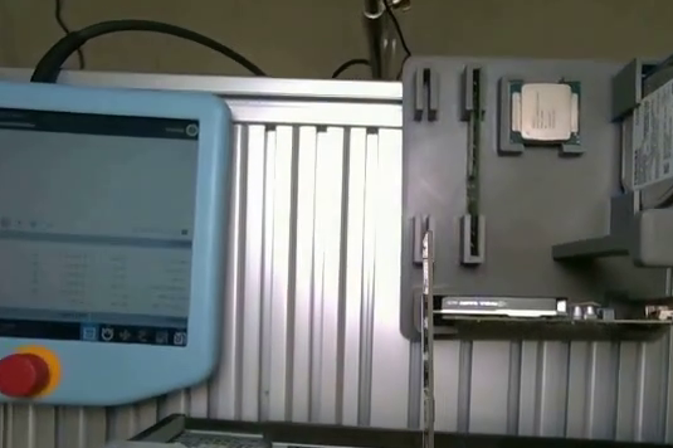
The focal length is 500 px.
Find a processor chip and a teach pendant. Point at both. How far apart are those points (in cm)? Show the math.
Processor chip: at (542, 108), depth ≈ 36.6 cm
Teach pendant: at (98, 239), depth ≈ 35.4 cm
Offset in the image plane ≈ 33.8 cm
Depth offset = 36.6 − 35.4 = 1.2 cm
Distance = √(offset in the image plane² + depth offset²) = √(33.8² + 1.2²) = 33.8 cm
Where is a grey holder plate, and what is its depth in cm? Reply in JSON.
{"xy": [581, 203], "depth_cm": 38.1}
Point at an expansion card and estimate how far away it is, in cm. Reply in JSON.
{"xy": [542, 312], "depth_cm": 30.6}
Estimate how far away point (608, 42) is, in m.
1.242
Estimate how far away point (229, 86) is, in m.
0.383
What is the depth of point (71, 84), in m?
0.380
